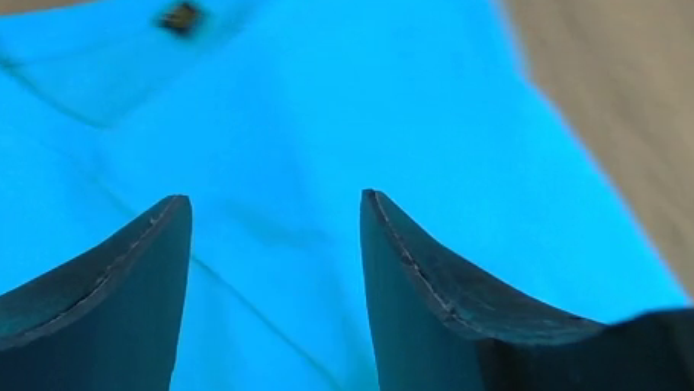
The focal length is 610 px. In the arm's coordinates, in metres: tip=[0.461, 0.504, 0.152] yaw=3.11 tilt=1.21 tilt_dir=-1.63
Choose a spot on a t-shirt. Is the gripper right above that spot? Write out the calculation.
T-shirt: pixel (334, 57)
Going straight down, the gripper lands at: (264, 260)
Offset right in the image: about 0.031 m
Offset up in the image: about 0.090 m
Image right, in the arm's axes = (cos(yaw), sin(yaw)) = (cos(3.11), sin(3.11)) = (-1.000, 0.032)
Image up, in the arm's axes = (-sin(yaw), cos(yaw)) = (-0.032, -1.000)
Move = offset right * image right + offset up * image up = 0.031 * (-1.000, 0.032) + 0.090 * (-0.032, -1.000) = (-0.034, -0.089) m
Goal = tip + move = (0.461, 0.504) + (-0.034, -0.089) = (0.427, 0.415) m
Length of the move = sqrt((-0.034)^2 + (-0.089)^2) = 0.095 m
Lined up (within 0.02 m)? 0.095 >= 0.02, so no
